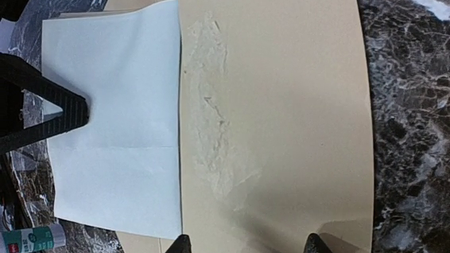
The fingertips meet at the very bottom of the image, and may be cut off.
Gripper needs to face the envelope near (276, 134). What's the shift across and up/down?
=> 0.4 inches to the right and 1.3 inches up
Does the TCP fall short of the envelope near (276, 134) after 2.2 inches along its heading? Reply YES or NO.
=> NO
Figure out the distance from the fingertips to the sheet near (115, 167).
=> about 3.5 inches
